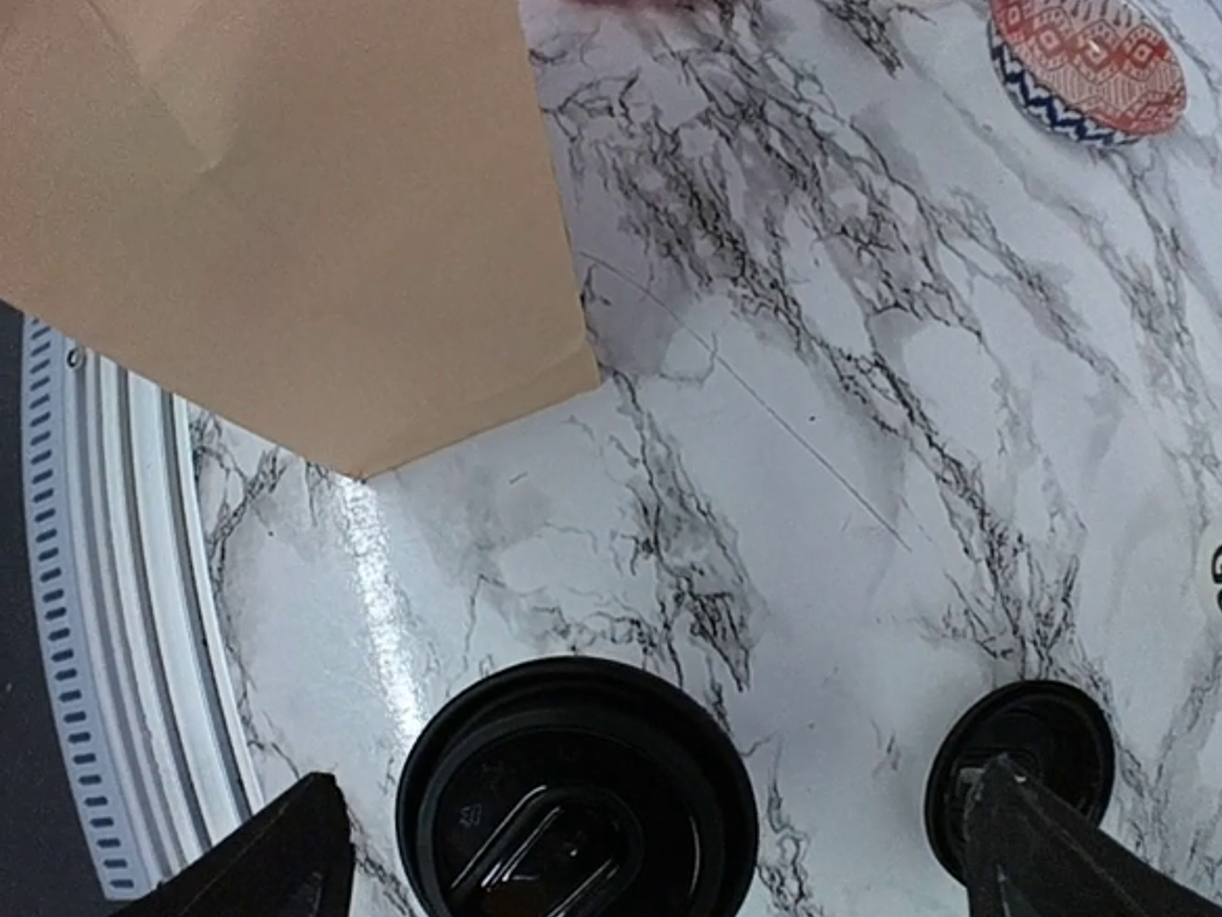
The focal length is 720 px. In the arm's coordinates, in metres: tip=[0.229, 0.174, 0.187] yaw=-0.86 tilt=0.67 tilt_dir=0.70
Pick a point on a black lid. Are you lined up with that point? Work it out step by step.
Black lid: pixel (578, 817)
Spot straight below the gripper: (655, 754)
Error right in the image ≈ -0.017 m
Error up in the image ≈ -0.015 m
Image right, in the arm's axes = (cos(yaw), sin(yaw)) = (cos(-0.86), sin(-0.86)) = (0.652, -0.758)
Image up, in the arm's axes = (-sin(yaw), cos(yaw)) = (0.758, 0.652)
Move = error right × image right + error up × image up = -0.017 × (0.652, -0.758) + (-0.015) × (0.758, 0.652) = (-0.022, 0.003) m
New position = tip + move = (0.229, 0.174) + (-0.022, 0.003) = (0.207, 0.177) m
Length of the move = √((-0.022)² + 0.003²) = 0.022 m
Lined up (within 0.02 m)? 0.022 ≥ 0.02, so no
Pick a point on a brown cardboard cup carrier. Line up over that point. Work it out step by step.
Brown cardboard cup carrier: pixel (281, 195)
Spot straight below the gripper: (655, 754)
Error right in the image ≈ -0.067 m
Error up in the image ≈ 0.104 m
Image right, in the arm's axes = (cos(yaw), sin(yaw)) = (cos(-0.86), sin(-0.86)) = (0.652, -0.758)
Image up, in the arm's axes = (-sin(yaw), cos(yaw)) = (0.758, 0.652)
Move = error right × image right + error up × image up = -0.067 × (0.652, -0.758) + 0.104 × (0.758, 0.652) = (0.035, 0.119) m
New position = tip + move = (0.229, 0.174) + (0.035, 0.119) = (0.264, 0.293) m
Length of the move = √(0.035² + 0.119²) = 0.124 m
Lined up before moving (within 0.02 m)? 0.124 ≥ 0.02, so no
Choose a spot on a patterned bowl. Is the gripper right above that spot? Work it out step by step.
Patterned bowl: pixel (1084, 63)
Spot straight below the gripper: (655, 754)
Error right in the image ≈ 0.249 m
Error up in the image ≈ 0.312 m
Image right, in the arm's axes = (cos(yaw), sin(yaw)) = (cos(-0.86), sin(-0.86)) = (0.652, -0.758)
Image up, in the arm's axes = (-sin(yaw), cos(yaw)) = (0.758, 0.652)
Move = error right × image right + error up × image up = 0.249 × (0.652, -0.758) + 0.312 × (0.758, 0.652) = (0.399, 0.015) m
New position = tip + move = (0.229, 0.174) + (0.399, 0.015) = (0.628, 0.189) m
Length of the move = √(0.399² + 0.015²) = 0.399 m
Lined up (within 0.02 m)? 0.399 ≥ 0.02, so no
